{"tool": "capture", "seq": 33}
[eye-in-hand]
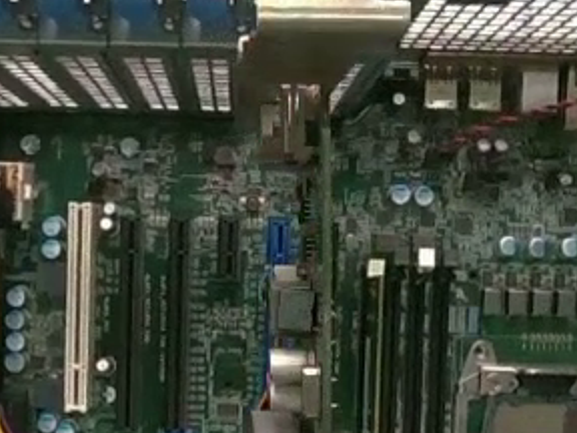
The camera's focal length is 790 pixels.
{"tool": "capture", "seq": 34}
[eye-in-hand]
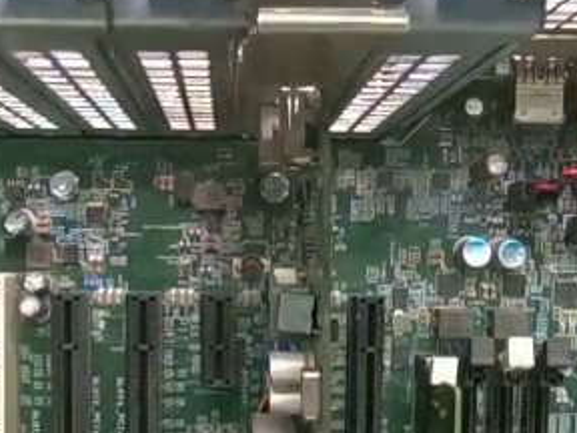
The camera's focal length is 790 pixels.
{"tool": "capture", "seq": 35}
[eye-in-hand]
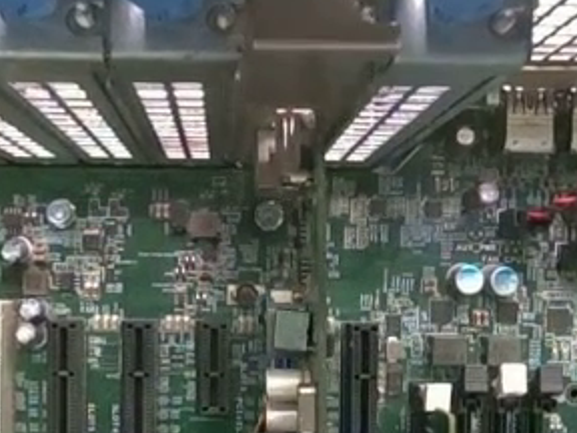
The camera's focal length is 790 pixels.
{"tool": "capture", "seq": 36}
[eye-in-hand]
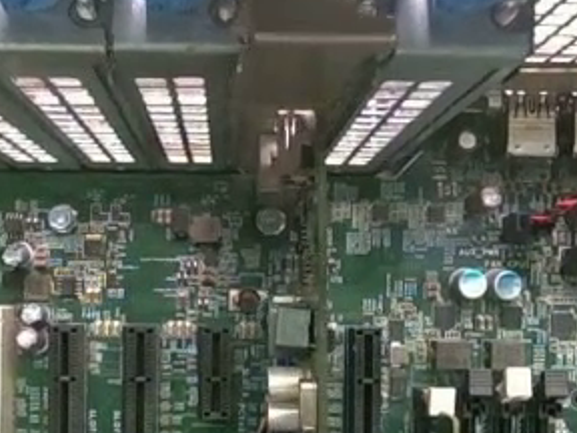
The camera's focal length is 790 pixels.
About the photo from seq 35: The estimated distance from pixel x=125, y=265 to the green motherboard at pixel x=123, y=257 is 0.2 cm.
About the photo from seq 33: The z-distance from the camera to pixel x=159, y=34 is 22.7 cm.
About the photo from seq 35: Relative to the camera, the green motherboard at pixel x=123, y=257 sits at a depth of 22.0 cm.
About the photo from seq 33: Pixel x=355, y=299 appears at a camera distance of 33.4 cm.
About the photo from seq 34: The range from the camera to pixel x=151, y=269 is 21.9 cm.
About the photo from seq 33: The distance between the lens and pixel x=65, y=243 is 32.4 cm.
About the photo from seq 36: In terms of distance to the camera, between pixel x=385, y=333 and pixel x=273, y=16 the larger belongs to pixel x=385, y=333.
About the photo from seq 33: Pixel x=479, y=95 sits 32.8 cm from the camera.
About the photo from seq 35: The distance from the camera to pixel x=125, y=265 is 22.0 cm.
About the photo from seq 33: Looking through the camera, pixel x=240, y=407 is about 32.8 cm away.
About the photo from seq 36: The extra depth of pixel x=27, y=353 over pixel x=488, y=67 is 8.4 cm.
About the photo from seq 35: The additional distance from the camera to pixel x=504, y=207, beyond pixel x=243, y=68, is 10.7 cm.
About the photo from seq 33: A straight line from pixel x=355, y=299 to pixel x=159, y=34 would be 15.2 cm long.
